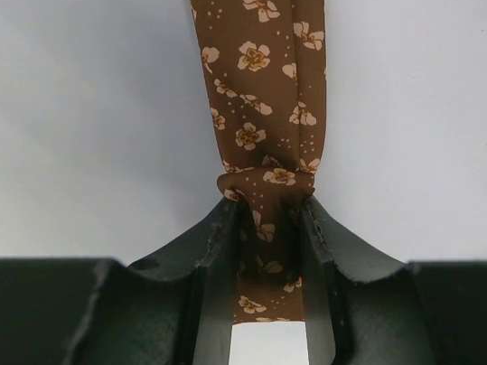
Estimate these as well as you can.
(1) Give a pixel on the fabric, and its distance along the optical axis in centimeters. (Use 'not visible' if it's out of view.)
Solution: column 257, row 108, 12 centimeters
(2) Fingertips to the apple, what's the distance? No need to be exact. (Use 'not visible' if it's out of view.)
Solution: not visible
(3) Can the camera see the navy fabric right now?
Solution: no
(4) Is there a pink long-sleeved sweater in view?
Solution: no
